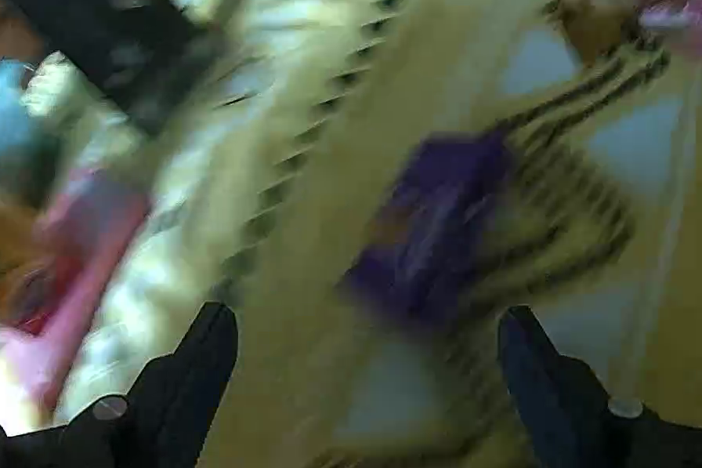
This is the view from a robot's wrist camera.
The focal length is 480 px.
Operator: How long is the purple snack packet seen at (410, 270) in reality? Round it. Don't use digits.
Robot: eight centimetres
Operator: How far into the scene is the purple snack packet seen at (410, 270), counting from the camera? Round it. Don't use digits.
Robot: seventeen centimetres
